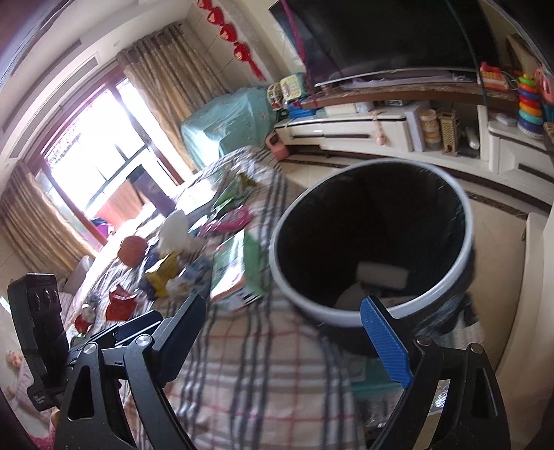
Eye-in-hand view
Measured point to point, the surface at x=135, y=135 and the surface at x=289, y=170 are 130.3 inches apart.
In camera coordinates, the surface at x=135, y=135 has a depth of 113.6 inches.
The camera sees the surface at x=209, y=172 at a depth of 25.7 inches.
From the viewpoint of this photo, the surface at x=263, y=301 is 8.0 inches away.
